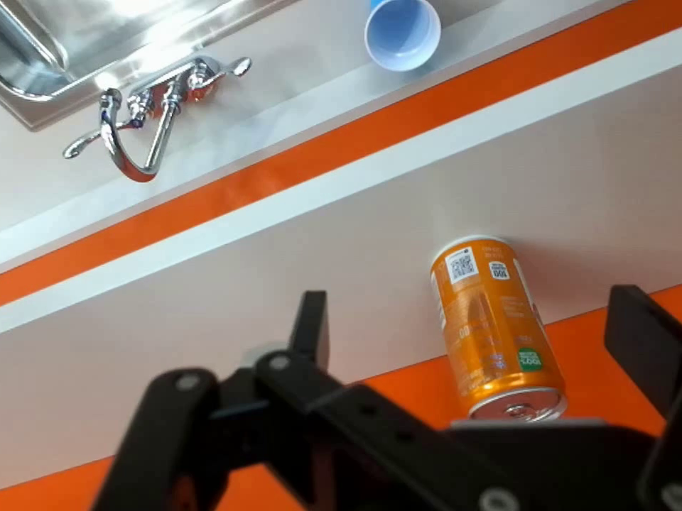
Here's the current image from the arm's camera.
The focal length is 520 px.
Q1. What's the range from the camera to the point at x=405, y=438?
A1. approx. 8.4 centimetres

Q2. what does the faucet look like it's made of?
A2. It looks like shiny chrome-plated metal.

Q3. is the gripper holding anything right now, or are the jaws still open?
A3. The jaws are open around the can, and it doesn't look gripped yet.

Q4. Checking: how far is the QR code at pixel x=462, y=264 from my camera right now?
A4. approx. 31.3 centimetres

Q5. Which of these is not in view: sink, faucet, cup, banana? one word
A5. Banana

